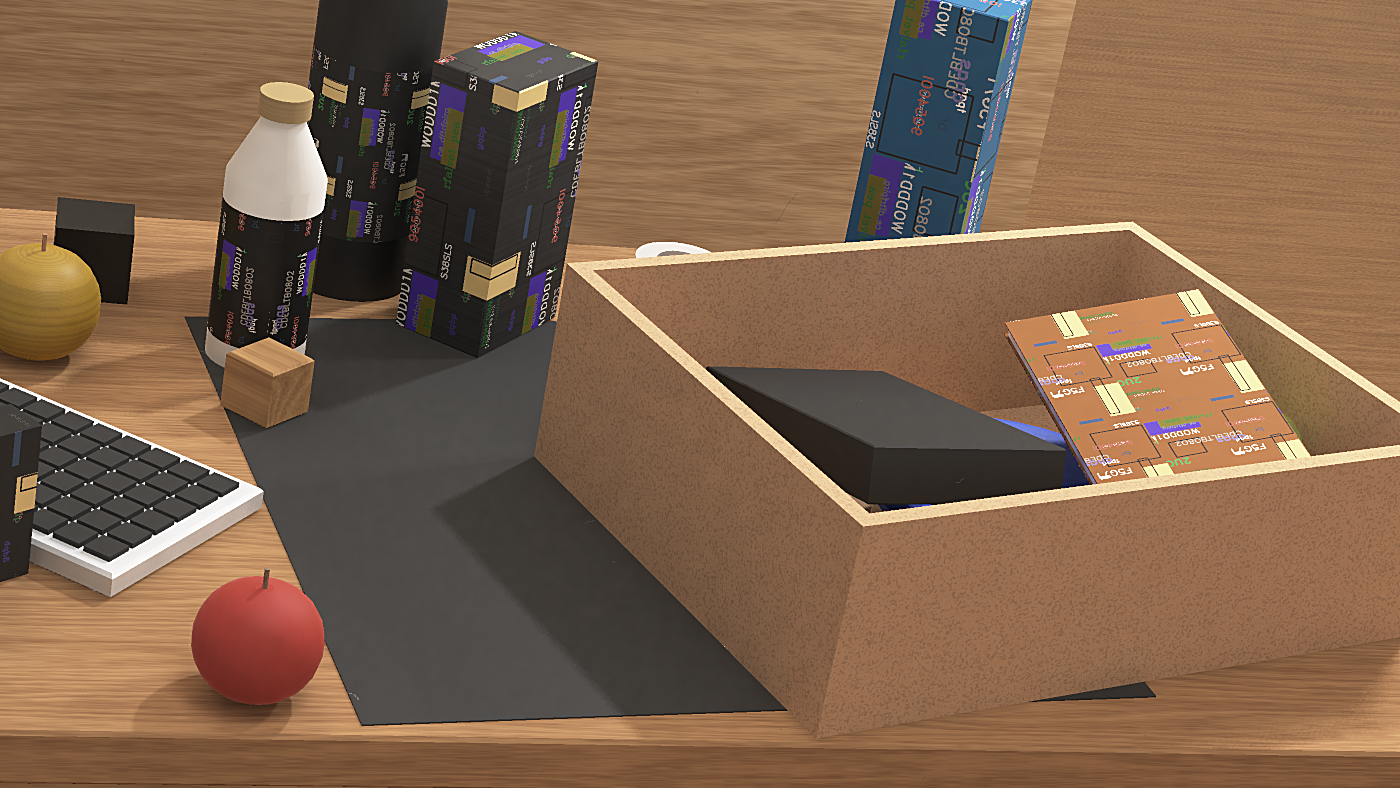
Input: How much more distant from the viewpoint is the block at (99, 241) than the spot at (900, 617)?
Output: Approx. 1.0ft
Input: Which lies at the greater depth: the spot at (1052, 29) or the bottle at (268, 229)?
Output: The spot at (1052, 29)
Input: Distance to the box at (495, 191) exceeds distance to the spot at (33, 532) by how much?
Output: Approx. 0.8ft
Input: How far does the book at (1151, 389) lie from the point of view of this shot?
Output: Approx. 5.7ft
